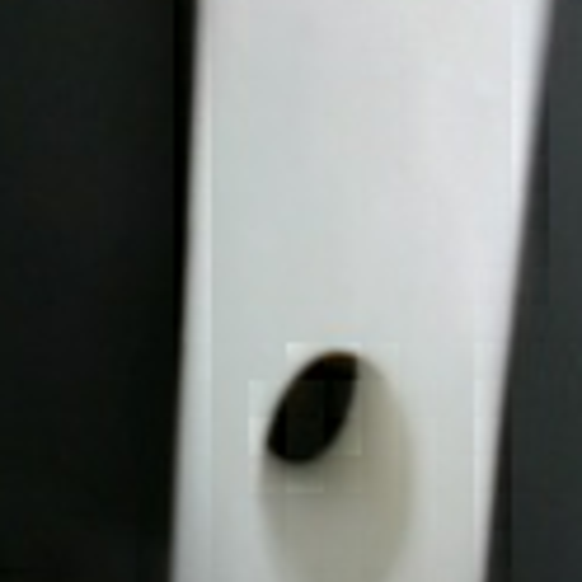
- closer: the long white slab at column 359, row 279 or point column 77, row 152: the long white slab at column 359, row 279
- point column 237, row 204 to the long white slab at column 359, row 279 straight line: 12 mm
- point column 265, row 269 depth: 71 mm
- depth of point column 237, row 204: 70 mm
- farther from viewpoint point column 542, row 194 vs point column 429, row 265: point column 542, row 194
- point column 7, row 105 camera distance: 99 mm
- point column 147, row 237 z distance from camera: 103 mm
